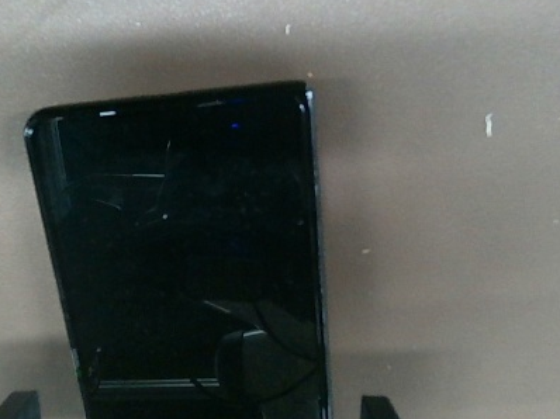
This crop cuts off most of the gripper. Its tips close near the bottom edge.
In this image, how far are the gripper's fingertips from the phone at (182, 291)?
[1] 8 centimeters [2] 5 centimeters
[2] 5 centimeters
